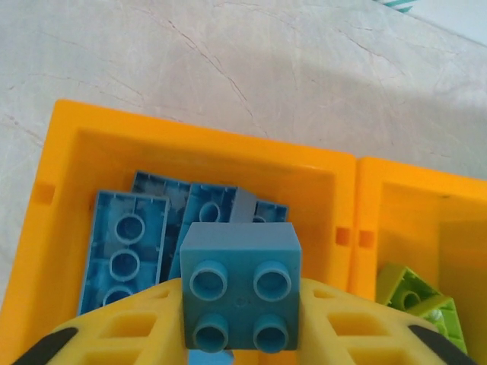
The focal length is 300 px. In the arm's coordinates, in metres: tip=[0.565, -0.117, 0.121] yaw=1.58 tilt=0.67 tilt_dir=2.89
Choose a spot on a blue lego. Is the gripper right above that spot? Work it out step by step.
Blue lego: at (239, 284)
Spot straight below the gripper: (241, 296)
Offset right in the picture ≈ -0.004 m
Offset up in the picture ≈ 0.006 m
Picture right, in the arm's axes = (cos(yaw), sin(yaw)) = (cos(1.58), sin(1.58)) = (-0.009, 1.000)
Picture up, in the arm's axes = (-sin(yaw), cos(yaw)) = (-1.000, -0.009)
Move = offset right × picture right + offset up × picture up = -0.004 × (-0.009, 1.000) + 0.006 × (-1.000, -0.009) = (-0.006, -0.004) m
New position = tip + move = (0.565, -0.117) + (-0.006, -0.004) = (0.559, -0.121) m
Length of the move = √((-0.006)² + (-0.004)²) = 0.007 m
Lined up (within 0.02 m)? 0.007 < 0.02, so yes
